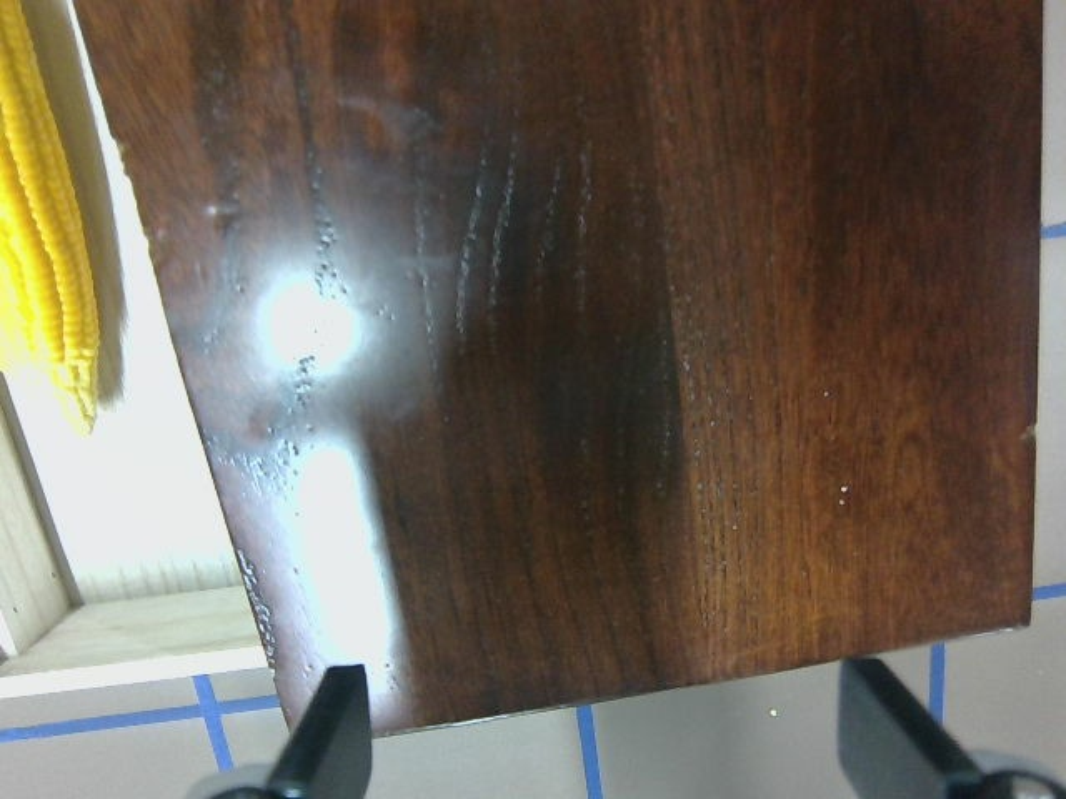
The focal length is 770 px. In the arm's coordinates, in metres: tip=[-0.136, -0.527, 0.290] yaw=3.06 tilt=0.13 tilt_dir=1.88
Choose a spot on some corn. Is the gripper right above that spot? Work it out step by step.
Corn: pixel (49, 250)
Where the gripper would land: (563, 517)
Offset right in the picture ≈ -0.173 m
Offset up in the picture ≈ 0.087 m
Picture right, in the arm's axes = (cos(yaw), sin(yaw)) = (cos(3.06), sin(3.06)) = (-0.997, 0.082)
Picture up, in the arm's axes = (-sin(yaw), cos(yaw)) = (-0.082, -0.997)
Move = offset right × picture right + offset up × picture up = -0.173 × (-0.997, 0.082) + 0.087 × (-0.082, -0.997) = (0.165, -0.101) m
Target = tip + move = (-0.136, -0.527) + (0.165, -0.101) = (0.029, -0.628) m
Distance to move = √(0.165² + (-0.101)²) = 0.193 m
Lined up (within 0.02 m)? 0.193 ≥ 0.02, so no
